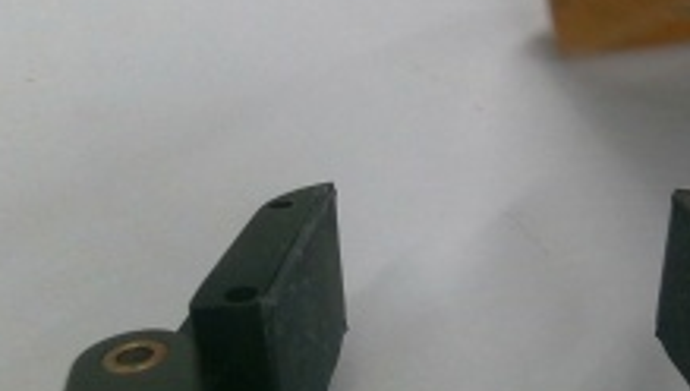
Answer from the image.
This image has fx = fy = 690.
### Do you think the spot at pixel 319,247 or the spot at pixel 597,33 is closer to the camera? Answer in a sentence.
Of the spot at pixel 319,247 and the spot at pixel 597,33, the lower depth value goes to the spot at pixel 319,247.

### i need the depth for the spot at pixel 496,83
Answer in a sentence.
Relative to the camera, the spot at pixel 496,83 sits at a depth of 157 mm.

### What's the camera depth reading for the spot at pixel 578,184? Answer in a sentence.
From the viewpoint of this photo, the spot at pixel 578,184 is 142 mm away.

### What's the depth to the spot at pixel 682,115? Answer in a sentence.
Measured from the camera, the spot at pixel 682,115 is 155 mm away.

